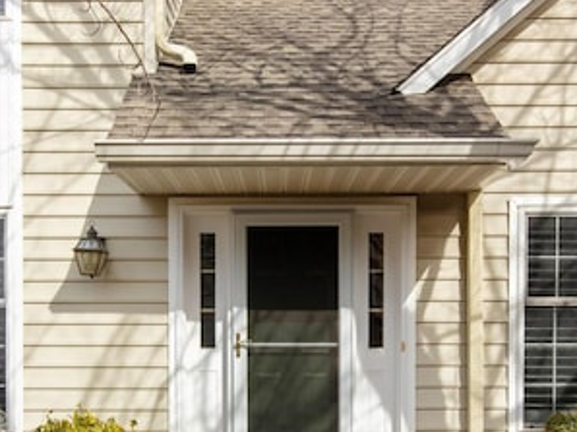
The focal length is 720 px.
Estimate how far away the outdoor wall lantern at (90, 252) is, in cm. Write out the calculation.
Opposite edges: (90, 225), (90, 278)
True span ~ 37.0 cm
Span in pixels = 278 - 225 = 53 px
Depth = focal length * true span / span in pixels = 720 * 37.0 / 53 = 502.6 cm
